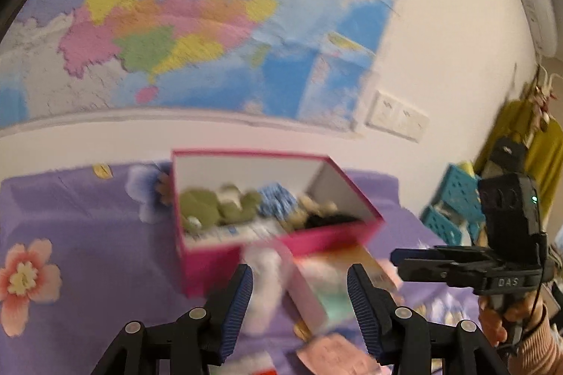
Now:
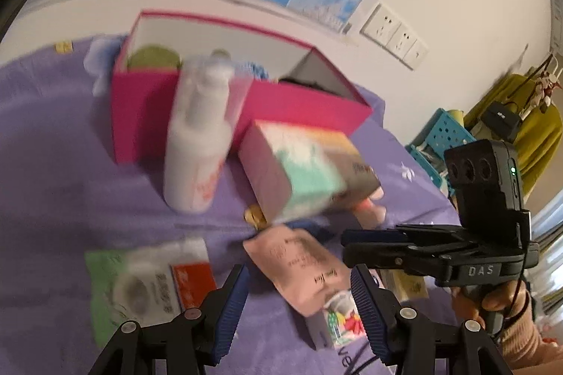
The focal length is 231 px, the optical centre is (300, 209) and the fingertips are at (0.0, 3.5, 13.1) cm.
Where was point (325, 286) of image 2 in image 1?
[355, 374]
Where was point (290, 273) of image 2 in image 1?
[330, 369]
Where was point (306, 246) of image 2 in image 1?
[340, 348]
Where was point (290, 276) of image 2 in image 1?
[331, 371]
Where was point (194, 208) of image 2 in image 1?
[258, 330]
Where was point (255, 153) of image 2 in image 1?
[296, 284]
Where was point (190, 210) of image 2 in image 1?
[255, 332]
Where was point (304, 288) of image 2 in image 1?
out of view
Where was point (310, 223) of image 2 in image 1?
[343, 328]
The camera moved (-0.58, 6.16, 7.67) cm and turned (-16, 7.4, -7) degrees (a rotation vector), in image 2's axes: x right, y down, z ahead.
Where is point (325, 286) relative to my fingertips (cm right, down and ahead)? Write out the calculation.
In image 1: (355, 374)
Lens distortion: too large to triangulate
Depth ≈ 15.6 cm
Right of the camera ≈ 1.8 cm
Down from the camera ≈ 5.4 cm
From the fingertips = (right, down, depth) - fingertips = (1.8, 5.4, 15.6) - (0.0, 3.5, 13.1) = (1.8, 1.9, 2.5) cm
Is that point where the fingertips would close? no
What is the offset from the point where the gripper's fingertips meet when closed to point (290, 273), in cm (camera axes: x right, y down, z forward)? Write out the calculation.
In image 1: (330, 369)
Lens distortion: too large to triangulate
Depth ≈ 15.3 cm
Right of the camera ≈ -0.7 cm
Down from the camera ≈ 4.4 cm
From the fingertips = (right, down, depth) - fingertips = (-0.7, 4.4, 15.3) - (0.0, 3.5, 13.1) = (-0.7, 0.9, 2.2) cm
Is that point where the fingertips would close? no
